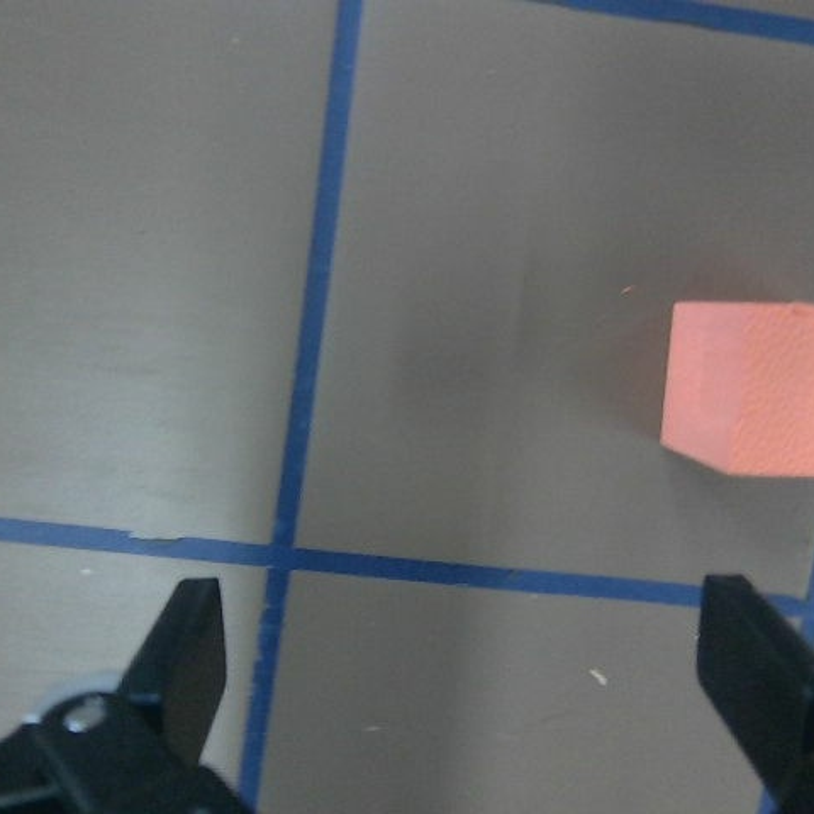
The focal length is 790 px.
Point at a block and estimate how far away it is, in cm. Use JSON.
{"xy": [777, 389], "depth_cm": 28.2}
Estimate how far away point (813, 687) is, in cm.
10.7
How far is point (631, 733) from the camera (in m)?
0.363
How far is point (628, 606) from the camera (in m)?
0.354
